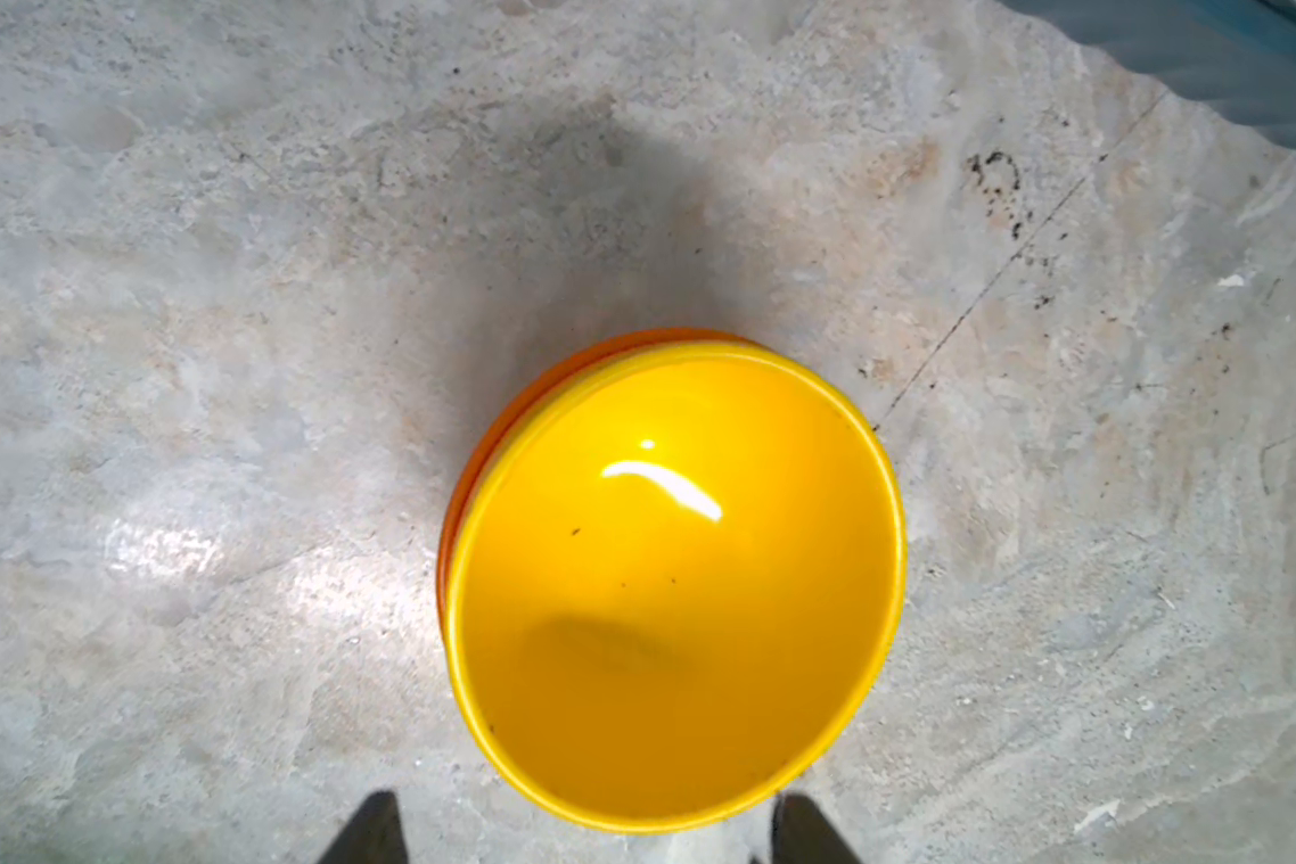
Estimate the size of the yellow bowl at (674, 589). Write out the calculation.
True size ~ 11.3 cm
Edge pixels: (670, 330), (670, 832)
Size in pixels = 832 - 330 = 502 px
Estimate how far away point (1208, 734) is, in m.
0.318
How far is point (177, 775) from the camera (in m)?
0.228
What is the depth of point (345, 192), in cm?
20.8
